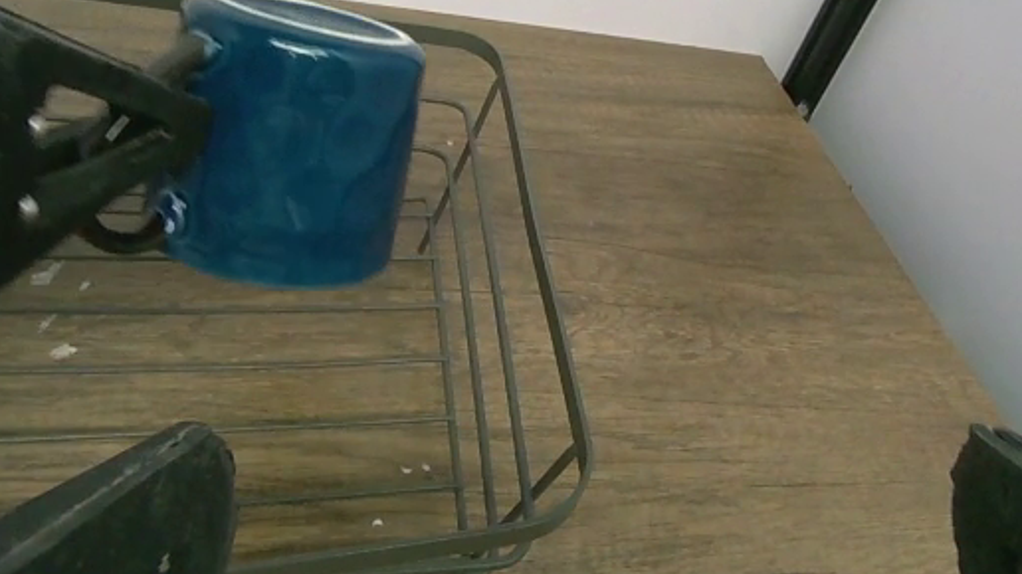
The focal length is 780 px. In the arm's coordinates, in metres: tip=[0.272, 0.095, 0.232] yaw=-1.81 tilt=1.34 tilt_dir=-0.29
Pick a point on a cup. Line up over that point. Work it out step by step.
Cup: at (298, 159)
Spot straight below the gripper: below the image
Gap right in the image ~ -0.079 m
Gap up in the image ~ 0.147 m
Image right, in the arm's axes = (cos(yaw), sin(yaw)) = (cos(-1.81), sin(-1.81)) = (-0.237, -0.972)
Image up, in the arm's axes = (-sin(yaw), cos(yaw)) = (0.972, -0.237)
Move = gap right * image right + gap up * image up = -0.079 * (-0.237, -0.972) + 0.147 * (0.972, -0.237) = (0.162, 0.042) m
Goal = tip + move = (0.272, 0.095) + (0.162, 0.042) = (0.434, 0.137) m
Length of the move = sqrt(0.162**2 + 0.042**2) = 0.167 m
Lined up already (within 0.02 m)? 0.167 >= 0.02, so no
